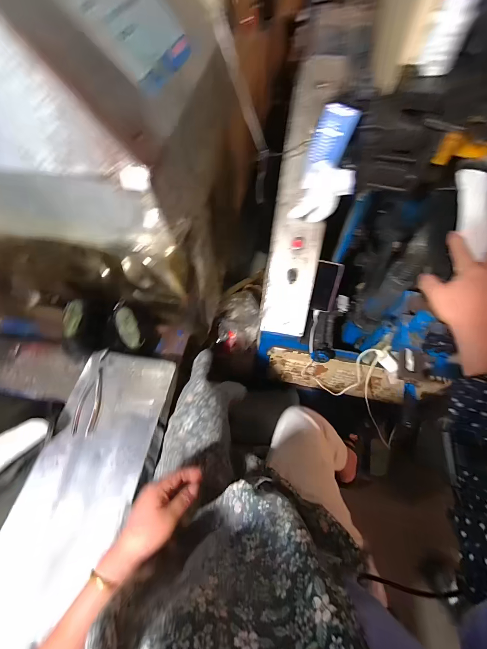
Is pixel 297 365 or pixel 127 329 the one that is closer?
pixel 127 329

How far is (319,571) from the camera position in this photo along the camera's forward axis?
0.273 m

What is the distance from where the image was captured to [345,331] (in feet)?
3.352

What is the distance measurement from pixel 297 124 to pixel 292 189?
18.8 centimetres

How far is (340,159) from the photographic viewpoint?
705 millimetres

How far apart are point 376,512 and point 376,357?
0.748m

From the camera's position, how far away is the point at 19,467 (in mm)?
596

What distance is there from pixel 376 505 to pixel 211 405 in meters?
1.012

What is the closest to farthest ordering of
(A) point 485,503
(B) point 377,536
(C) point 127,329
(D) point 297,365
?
(A) point 485,503, (C) point 127,329, (D) point 297,365, (B) point 377,536

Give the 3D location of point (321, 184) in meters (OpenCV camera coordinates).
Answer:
(0.164, -0.294, 0.600)

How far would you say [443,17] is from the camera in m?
0.414

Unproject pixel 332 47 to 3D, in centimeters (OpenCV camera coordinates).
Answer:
(33.1, -103.6, 106.5)

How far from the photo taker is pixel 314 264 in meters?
0.830

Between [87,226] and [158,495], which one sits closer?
[158,495]

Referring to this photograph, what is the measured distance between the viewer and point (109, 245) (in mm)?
544

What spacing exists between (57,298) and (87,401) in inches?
16.63

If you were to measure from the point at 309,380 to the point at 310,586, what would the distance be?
869mm

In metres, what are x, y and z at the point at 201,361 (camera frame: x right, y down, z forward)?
(-0.106, 0.092, 0.726)

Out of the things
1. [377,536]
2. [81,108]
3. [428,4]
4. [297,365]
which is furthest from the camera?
[377,536]

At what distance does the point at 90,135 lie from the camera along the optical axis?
37.0 cm

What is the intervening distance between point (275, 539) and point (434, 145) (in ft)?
2.151

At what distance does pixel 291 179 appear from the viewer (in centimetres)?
76.8

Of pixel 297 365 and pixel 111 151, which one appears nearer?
pixel 111 151
